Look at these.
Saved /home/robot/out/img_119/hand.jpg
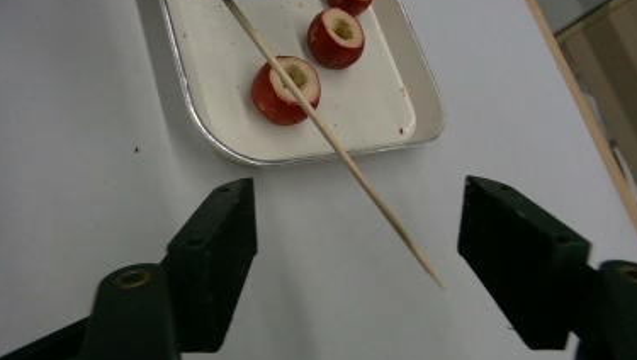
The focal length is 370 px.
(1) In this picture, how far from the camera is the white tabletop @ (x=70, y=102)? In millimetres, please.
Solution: 137mm.
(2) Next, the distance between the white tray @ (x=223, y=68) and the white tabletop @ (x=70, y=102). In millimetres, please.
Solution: 63mm.
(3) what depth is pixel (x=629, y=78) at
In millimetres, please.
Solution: 1179mm.
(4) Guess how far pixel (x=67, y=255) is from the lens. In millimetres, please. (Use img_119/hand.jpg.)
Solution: 121mm.
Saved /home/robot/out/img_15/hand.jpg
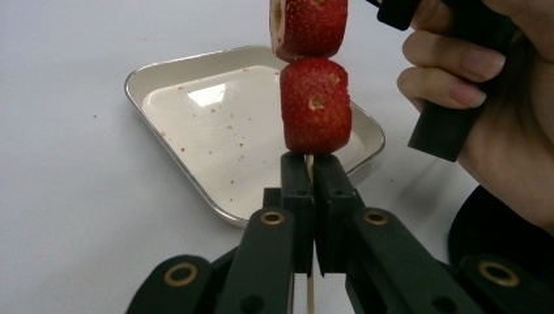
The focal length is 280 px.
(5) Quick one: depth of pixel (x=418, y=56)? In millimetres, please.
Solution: 146mm.
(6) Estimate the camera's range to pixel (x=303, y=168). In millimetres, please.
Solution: 93mm.
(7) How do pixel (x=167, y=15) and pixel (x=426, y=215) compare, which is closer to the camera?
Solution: Pixel (x=426, y=215).
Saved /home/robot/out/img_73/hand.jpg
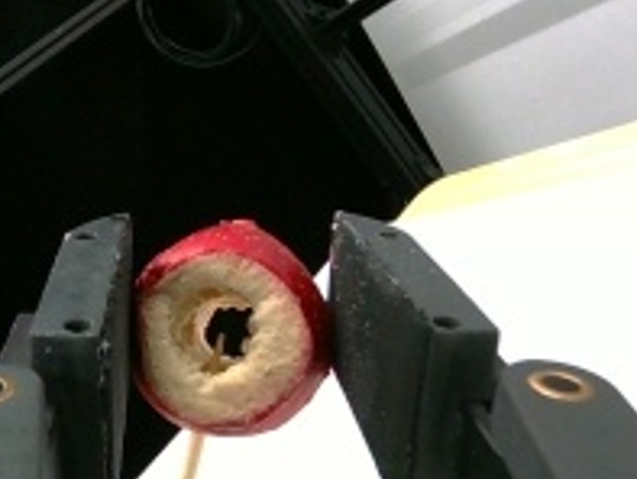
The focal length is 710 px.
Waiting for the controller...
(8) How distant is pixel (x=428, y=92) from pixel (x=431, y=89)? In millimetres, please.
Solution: 14mm.
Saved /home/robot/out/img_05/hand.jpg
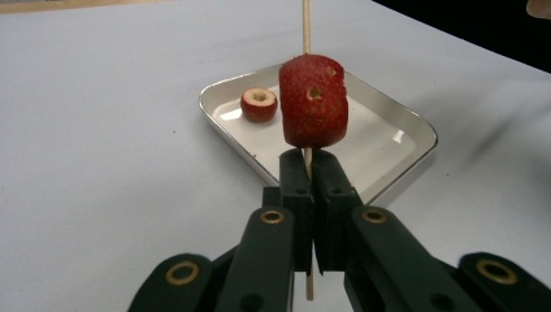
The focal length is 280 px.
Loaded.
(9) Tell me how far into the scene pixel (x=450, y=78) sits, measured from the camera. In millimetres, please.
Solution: 349mm.
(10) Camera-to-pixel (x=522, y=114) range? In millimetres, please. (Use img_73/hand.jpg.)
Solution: 1693mm.
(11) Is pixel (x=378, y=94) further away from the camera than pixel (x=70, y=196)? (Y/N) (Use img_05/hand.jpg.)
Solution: Y.
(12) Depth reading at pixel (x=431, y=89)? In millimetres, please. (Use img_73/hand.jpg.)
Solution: 1785mm.
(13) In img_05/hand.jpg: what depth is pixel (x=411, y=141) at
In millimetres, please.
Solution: 239mm.
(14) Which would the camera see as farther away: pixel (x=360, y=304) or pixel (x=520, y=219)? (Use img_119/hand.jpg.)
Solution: Pixel (x=360, y=304).
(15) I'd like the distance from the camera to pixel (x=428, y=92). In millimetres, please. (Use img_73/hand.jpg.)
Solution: 1797mm.
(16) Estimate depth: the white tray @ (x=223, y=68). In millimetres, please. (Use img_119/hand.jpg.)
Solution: 172mm.
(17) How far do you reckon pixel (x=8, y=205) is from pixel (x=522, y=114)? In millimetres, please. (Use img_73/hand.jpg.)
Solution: 1140mm.
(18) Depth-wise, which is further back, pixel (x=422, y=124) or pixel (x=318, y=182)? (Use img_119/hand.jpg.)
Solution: Pixel (x=422, y=124).
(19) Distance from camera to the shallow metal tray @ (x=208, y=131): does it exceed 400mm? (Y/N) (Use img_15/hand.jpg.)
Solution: N.
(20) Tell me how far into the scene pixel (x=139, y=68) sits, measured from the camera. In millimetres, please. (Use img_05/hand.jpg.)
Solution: 264mm.
